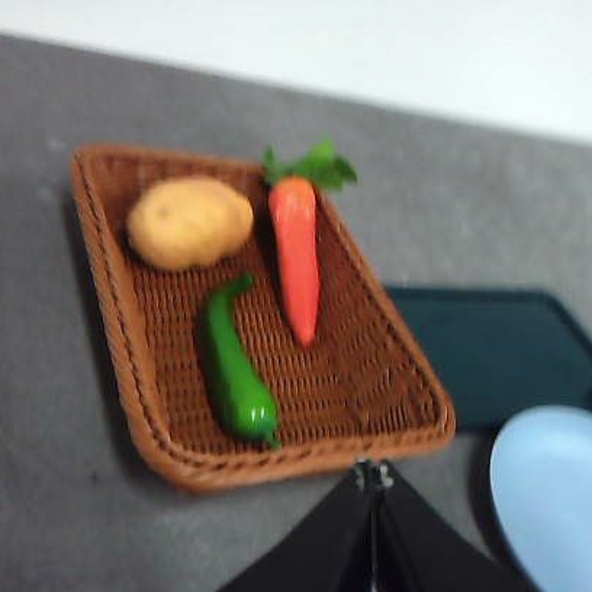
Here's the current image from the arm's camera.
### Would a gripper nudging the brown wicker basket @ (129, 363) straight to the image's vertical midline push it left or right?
right

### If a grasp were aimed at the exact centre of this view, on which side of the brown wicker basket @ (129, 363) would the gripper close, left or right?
right

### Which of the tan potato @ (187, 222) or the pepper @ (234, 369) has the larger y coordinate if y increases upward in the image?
the tan potato

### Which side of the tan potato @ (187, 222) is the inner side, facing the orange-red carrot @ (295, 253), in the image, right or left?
right

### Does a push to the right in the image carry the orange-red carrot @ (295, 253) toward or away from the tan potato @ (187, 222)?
away from

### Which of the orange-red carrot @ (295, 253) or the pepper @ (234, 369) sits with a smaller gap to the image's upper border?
the orange-red carrot

